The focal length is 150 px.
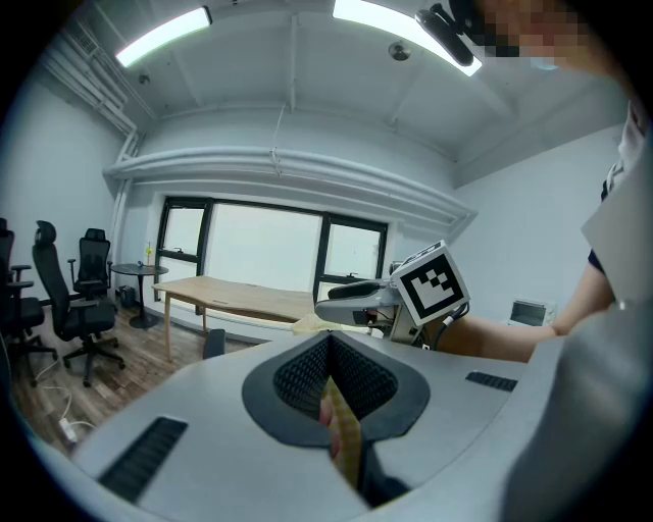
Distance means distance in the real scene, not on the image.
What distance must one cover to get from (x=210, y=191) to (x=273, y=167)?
1.06 m

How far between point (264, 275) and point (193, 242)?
130.2 centimetres

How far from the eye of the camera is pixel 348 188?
6.135 feet

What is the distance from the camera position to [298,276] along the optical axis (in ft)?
7.16

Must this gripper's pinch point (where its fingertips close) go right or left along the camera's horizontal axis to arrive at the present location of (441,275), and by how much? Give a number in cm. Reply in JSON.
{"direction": "right", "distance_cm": 11.2}

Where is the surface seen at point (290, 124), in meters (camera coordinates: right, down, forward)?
(-0.508, -1.826, 1.667)

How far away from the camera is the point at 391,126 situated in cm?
184.0

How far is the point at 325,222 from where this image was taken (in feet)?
7.10

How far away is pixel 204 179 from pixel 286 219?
1305mm

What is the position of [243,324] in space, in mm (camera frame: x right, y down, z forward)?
(-1331, 1037, 2147)

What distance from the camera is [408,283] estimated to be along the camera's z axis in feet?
0.51

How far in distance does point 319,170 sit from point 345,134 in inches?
36.61

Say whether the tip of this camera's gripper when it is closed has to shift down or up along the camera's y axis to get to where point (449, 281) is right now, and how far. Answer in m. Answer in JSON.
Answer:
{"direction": "up", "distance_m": 0.029}

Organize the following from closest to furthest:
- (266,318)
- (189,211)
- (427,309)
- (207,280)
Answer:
1. (427,309)
2. (266,318)
3. (207,280)
4. (189,211)

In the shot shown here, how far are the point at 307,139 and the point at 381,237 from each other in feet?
5.72

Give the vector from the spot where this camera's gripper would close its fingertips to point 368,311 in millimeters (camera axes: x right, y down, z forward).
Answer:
(47, 17, 88)

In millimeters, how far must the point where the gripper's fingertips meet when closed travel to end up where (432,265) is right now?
117

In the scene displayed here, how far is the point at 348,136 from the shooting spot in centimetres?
177.7

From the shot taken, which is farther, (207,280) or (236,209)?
(236,209)

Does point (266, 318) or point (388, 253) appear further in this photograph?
point (388, 253)

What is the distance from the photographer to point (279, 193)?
5.997 feet

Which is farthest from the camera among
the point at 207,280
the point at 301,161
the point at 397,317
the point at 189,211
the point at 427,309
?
the point at 189,211

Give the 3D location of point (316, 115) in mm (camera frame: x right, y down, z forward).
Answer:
(-155, -2037, 1710)

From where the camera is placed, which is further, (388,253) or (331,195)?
(388,253)

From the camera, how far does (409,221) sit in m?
2.08

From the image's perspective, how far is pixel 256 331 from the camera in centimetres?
207.0

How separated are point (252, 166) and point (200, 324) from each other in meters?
2.20
